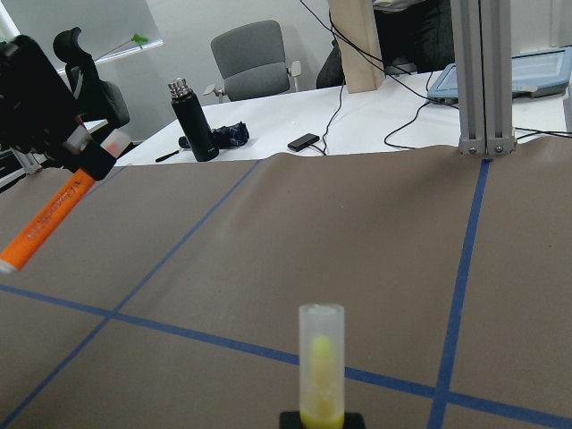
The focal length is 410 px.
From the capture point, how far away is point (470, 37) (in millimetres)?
494

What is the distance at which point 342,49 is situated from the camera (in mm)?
1218

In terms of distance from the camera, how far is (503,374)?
315 mm

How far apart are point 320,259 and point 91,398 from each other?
0.926 ft

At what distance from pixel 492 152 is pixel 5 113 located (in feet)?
1.80

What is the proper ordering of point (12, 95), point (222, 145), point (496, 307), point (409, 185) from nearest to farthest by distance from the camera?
point (12, 95) < point (496, 307) < point (409, 185) < point (222, 145)

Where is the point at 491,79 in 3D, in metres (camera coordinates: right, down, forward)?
(0.255, -0.166, 0.511)

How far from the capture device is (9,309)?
60.6 cm

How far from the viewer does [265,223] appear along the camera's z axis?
59.4 centimetres

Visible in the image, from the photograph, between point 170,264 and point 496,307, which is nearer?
point 496,307

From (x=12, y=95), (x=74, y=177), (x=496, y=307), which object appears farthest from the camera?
(x=496, y=307)

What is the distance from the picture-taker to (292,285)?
46.9 centimetres

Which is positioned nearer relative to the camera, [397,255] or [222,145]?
[397,255]

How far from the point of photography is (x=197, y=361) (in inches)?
16.36

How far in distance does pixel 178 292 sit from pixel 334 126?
72.4 cm

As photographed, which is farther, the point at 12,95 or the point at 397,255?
the point at 397,255

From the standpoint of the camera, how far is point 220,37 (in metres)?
2.53

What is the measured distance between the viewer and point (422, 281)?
41.6cm

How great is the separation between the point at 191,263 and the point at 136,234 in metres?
0.17

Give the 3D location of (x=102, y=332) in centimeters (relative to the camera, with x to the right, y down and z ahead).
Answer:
(-22.3, 14.4, 49.9)

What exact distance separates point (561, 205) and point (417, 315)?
21.6 centimetres

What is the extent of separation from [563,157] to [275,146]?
2.351 ft

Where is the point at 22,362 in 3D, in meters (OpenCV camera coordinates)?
(-0.318, 0.180, 0.495)
